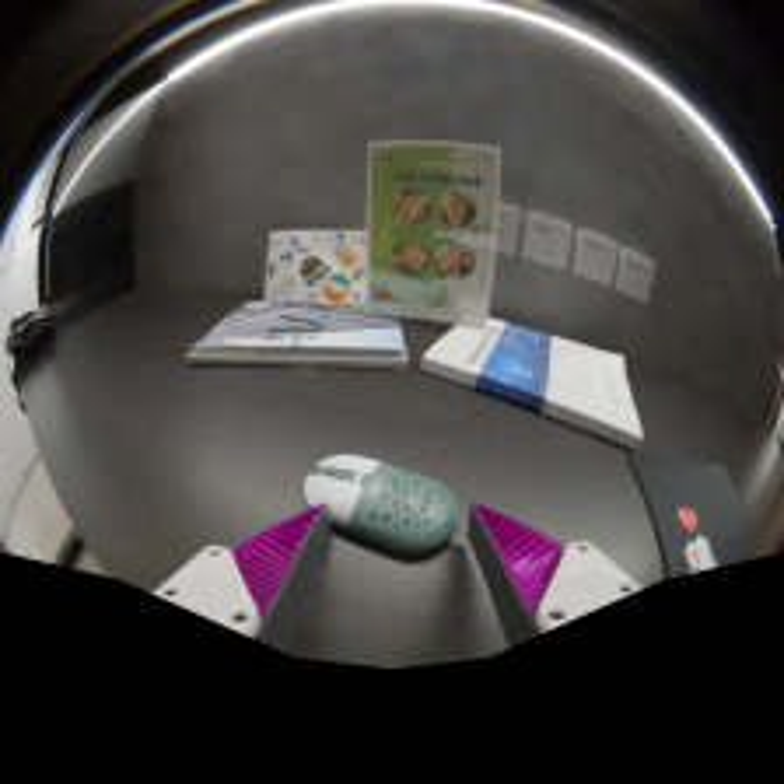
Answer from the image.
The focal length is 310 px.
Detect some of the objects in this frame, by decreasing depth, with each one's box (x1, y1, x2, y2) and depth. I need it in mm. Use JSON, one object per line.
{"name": "white patterned card", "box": [266, 231, 368, 304], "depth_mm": 536}
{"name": "white wall socket", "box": [497, 203, 522, 256], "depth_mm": 456}
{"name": "white wall socket", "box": [522, 214, 574, 270], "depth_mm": 445}
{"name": "white wall socket", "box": [574, 231, 620, 287], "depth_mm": 429}
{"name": "white paperback book", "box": [186, 301, 410, 368], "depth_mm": 419}
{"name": "green menu sign", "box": [368, 140, 500, 322], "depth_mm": 412}
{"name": "white wall socket", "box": [616, 248, 654, 304], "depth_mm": 411}
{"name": "white and blue book", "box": [420, 318, 644, 448], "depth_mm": 351}
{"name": "green and white mouse", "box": [304, 455, 458, 556], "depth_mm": 168}

